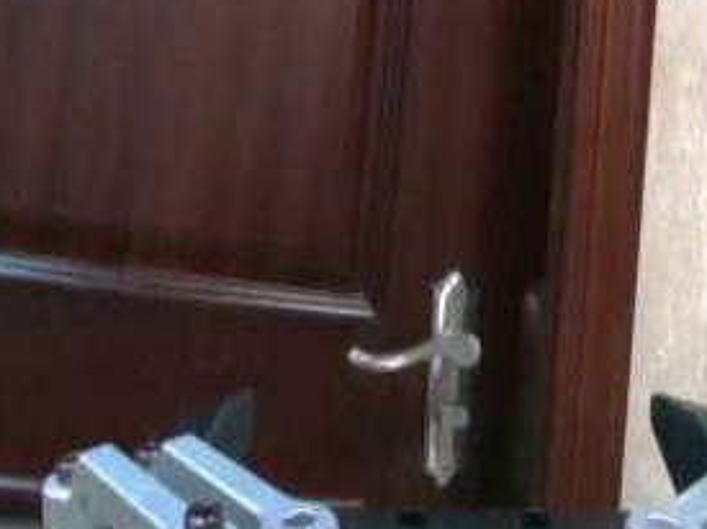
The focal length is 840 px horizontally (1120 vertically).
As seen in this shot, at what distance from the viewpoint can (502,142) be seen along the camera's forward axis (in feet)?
2.449

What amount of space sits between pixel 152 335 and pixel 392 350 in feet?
0.657

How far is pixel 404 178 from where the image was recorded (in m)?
0.736

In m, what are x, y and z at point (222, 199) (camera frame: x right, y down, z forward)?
(-0.108, -0.044, 0.712)

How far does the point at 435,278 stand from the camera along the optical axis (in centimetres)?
74.4

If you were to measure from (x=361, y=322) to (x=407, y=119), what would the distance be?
13.9 cm

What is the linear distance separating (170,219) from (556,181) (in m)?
0.319

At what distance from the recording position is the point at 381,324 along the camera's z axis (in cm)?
73.7

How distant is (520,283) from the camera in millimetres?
715

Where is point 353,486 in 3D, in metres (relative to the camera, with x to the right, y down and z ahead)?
(0.002, 0.140, 0.738)

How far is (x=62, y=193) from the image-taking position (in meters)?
0.690

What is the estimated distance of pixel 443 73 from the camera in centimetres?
73.8

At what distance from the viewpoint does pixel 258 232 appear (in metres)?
0.718

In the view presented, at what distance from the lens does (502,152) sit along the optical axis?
74.7 cm

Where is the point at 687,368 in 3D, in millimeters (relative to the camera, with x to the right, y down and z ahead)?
(280, 64, 690)

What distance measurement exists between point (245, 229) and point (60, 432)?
0.187 metres

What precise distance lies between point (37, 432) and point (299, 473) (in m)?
0.210

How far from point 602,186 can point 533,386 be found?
0.442 feet
